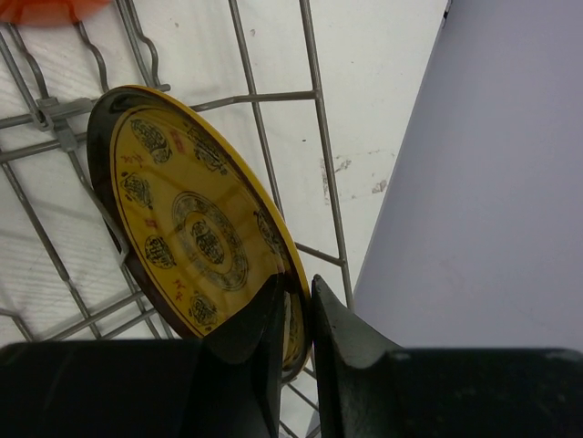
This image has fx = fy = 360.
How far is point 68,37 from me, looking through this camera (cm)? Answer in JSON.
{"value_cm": 17.9}
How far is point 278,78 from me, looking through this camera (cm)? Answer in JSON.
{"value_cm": 26.9}
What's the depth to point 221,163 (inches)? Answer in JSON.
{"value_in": 5.5}
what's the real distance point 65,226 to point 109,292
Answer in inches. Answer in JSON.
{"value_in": 1.9}
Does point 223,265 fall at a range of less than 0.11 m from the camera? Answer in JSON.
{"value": false}
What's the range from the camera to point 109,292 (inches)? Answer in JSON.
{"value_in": 8.7}
